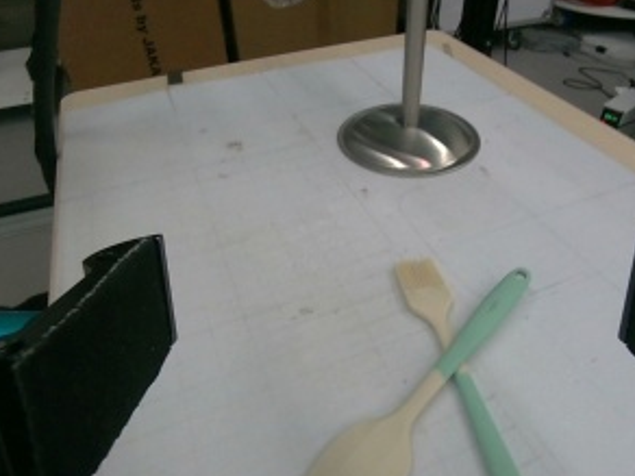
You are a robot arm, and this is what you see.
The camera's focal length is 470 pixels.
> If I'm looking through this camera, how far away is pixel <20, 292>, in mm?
1221 millimetres
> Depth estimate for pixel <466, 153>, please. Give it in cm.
46 centimetres
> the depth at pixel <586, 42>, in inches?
93 inches
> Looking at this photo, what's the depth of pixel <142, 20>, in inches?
73 inches
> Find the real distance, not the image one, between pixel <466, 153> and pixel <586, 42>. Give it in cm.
245 centimetres
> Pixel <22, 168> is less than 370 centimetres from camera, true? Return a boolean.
True
